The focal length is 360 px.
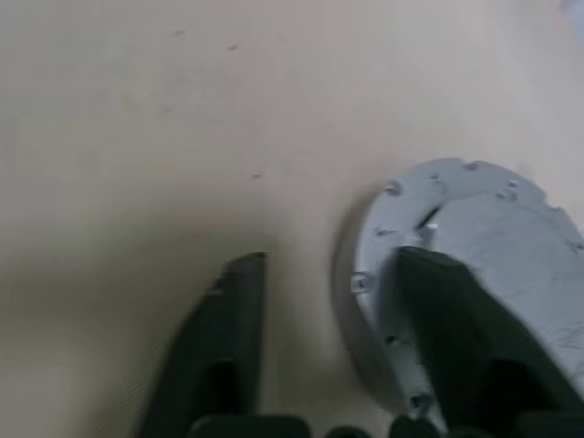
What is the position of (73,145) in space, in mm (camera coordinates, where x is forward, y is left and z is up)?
(98, 59, 22)

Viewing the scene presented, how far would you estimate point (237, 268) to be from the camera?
86 millimetres

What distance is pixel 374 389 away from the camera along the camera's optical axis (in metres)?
0.111

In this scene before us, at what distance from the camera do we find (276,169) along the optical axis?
12.5 centimetres

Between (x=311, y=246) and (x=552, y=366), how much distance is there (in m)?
0.074

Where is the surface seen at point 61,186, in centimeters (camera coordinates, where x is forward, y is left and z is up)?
(9.3, 6.0, 1.0)

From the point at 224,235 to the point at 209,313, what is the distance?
0.134 feet

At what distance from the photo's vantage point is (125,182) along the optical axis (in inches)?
4.02

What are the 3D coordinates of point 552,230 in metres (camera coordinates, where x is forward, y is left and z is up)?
(0.125, -0.093, -0.002)

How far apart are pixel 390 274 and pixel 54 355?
89 mm

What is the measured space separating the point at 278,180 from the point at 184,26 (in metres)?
0.064

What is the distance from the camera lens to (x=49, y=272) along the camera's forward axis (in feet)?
0.286

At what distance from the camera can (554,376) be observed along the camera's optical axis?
6.4 centimetres

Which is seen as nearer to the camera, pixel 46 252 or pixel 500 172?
pixel 46 252

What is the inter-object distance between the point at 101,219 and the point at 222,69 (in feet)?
0.224

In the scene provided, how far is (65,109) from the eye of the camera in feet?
0.327

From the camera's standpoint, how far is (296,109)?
0.141 meters

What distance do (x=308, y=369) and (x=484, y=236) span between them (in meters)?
0.072

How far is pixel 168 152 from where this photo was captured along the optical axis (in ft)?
0.361

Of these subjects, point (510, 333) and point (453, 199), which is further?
point (453, 199)
